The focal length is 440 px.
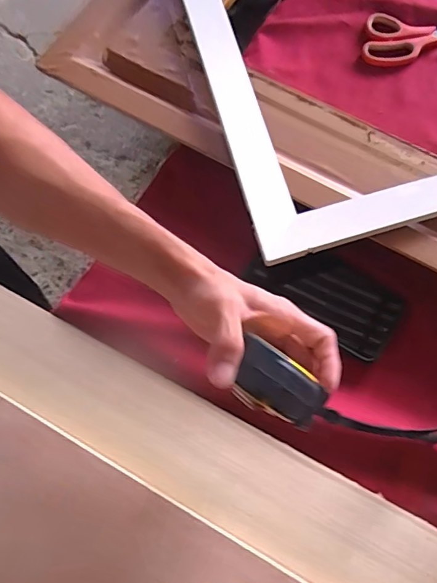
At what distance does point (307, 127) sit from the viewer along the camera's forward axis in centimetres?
47.4

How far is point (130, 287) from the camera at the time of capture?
0.494m

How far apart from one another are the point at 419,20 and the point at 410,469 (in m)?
0.536

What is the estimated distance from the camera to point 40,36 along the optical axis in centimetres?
164.6

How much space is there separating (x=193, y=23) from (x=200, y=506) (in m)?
0.502

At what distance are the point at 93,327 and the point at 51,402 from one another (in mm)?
78

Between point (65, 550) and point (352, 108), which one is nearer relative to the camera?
point (65, 550)

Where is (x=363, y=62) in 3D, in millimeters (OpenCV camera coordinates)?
(188, -286, 527)

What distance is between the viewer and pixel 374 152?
45.8cm

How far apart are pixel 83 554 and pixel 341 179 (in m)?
0.422

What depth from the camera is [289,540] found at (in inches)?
15.21

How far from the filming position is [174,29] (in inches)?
21.04

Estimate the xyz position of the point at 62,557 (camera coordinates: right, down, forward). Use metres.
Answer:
(-0.122, 0.225, 0.412)

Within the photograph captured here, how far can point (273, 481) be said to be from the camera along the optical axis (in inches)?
15.97

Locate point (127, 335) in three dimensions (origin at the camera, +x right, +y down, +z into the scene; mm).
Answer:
(-81, 44, 470)

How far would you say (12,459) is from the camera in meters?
0.446

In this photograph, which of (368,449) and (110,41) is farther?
(110,41)

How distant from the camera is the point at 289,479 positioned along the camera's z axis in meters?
0.404

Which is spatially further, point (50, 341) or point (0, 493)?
point (50, 341)

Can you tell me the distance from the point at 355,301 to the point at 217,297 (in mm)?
202

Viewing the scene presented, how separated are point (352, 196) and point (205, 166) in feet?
0.521

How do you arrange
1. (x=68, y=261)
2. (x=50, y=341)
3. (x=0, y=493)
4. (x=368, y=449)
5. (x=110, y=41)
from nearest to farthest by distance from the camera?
(x=368, y=449), (x=0, y=493), (x=50, y=341), (x=110, y=41), (x=68, y=261)

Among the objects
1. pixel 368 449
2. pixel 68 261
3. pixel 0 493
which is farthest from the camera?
pixel 68 261
